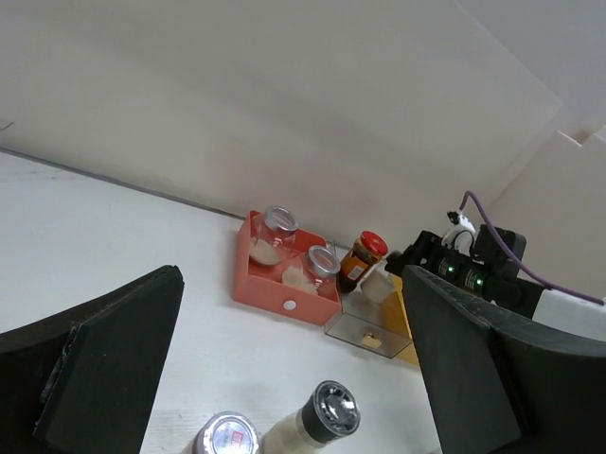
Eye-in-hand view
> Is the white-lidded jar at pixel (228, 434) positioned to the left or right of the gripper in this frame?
The white-lidded jar at pixel (228, 434)? left.
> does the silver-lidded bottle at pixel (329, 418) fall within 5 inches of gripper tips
nope
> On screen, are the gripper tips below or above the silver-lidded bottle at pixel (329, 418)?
The gripper tips appear above the silver-lidded bottle at pixel (329, 418) in the image.
